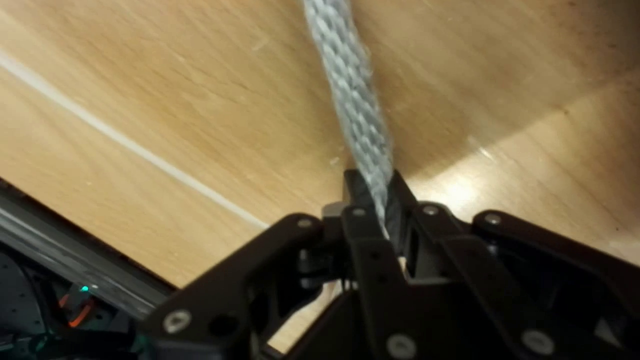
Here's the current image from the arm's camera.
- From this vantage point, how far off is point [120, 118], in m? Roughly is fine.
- 0.16 meters
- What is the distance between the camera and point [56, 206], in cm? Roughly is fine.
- 18 centimeters
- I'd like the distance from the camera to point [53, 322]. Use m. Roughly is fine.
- 0.34 meters
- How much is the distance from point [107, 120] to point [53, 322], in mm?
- 284 millimeters
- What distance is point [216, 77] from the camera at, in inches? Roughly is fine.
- 6 inches
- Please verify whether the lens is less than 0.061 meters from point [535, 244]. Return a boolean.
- false
